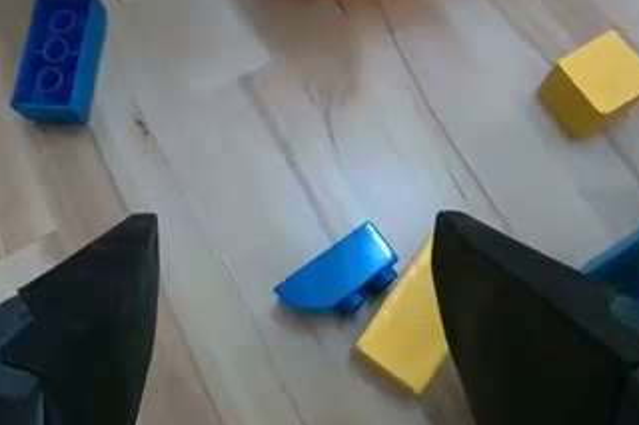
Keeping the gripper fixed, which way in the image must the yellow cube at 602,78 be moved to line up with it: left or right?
Left.

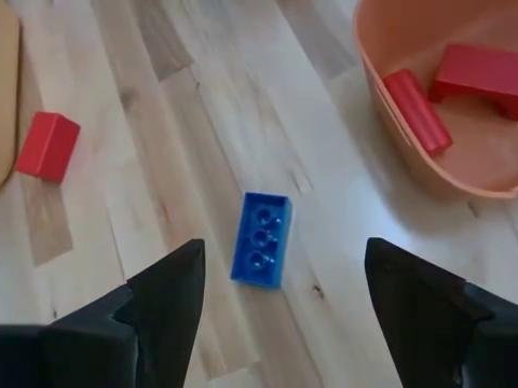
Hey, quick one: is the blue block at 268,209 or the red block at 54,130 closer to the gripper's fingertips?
The blue block.

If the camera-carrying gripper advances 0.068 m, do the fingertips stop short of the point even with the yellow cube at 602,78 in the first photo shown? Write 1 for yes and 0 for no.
1

